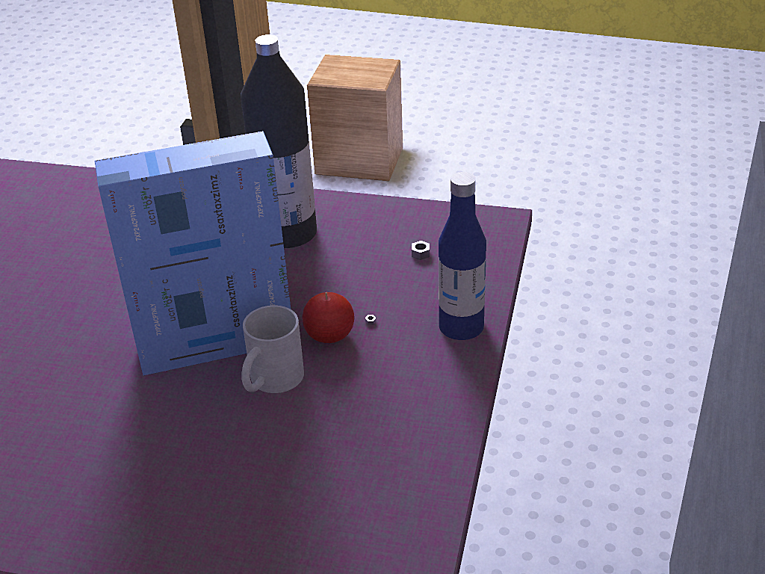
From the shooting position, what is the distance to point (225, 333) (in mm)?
1377

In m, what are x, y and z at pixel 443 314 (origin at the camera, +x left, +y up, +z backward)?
(-0.079, -0.036, -1.402)

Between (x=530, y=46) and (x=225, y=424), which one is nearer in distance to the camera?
(x=225, y=424)

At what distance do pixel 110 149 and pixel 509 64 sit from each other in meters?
1.387

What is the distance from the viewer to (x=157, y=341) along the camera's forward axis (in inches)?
53.28

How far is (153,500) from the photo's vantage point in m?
1.217

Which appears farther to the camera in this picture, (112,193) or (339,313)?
(339,313)

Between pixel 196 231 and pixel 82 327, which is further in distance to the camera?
pixel 82 327

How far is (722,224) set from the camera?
9.699 ft

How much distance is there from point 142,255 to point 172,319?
105 millimetres

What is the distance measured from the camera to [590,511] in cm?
219.0

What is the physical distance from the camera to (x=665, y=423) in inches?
93.54

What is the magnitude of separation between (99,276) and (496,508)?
102.9 centimetres

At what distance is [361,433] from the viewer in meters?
1.287

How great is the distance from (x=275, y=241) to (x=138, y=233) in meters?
0.165

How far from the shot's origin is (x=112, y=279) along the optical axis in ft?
5.062

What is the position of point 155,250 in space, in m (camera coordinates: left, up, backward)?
(0.268, 0.043, -1.273)
